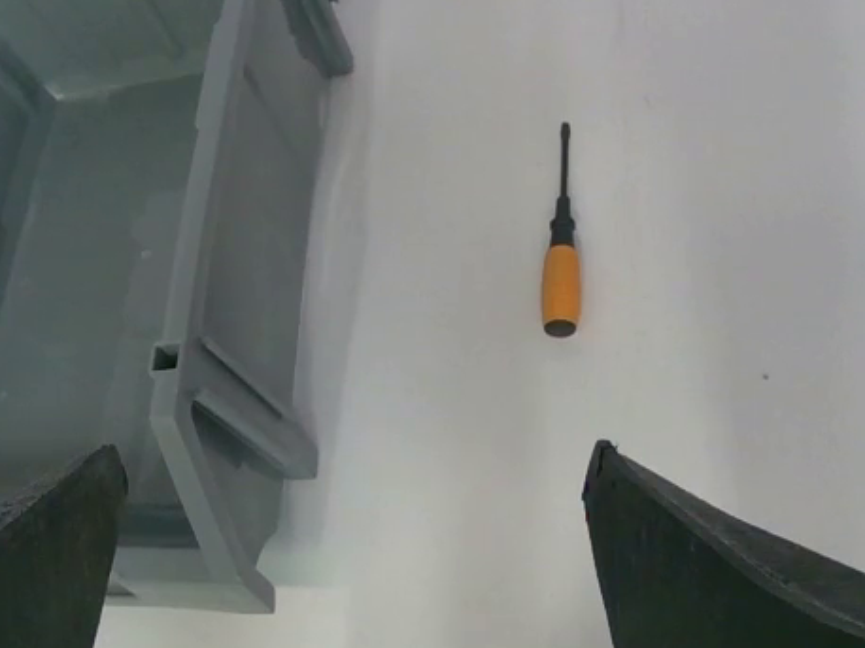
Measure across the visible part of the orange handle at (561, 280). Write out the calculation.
True size ≈ 5.7 cm
Endpoints: (561, 244), (561, 337)
Size in the image = 337 - 244 = 93 px
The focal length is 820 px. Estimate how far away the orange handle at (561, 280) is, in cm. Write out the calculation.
Distance = focal length · true size / size in the image = 820 · 5.7 / 93 = 50.3 cm
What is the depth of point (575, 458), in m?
0.452
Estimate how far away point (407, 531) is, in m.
0.464
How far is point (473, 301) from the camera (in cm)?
50.9
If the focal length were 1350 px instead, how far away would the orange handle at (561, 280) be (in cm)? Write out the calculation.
Distance = focal length · true size / size in the image = 1350 · 5.7 / 93 = 82.7 cm
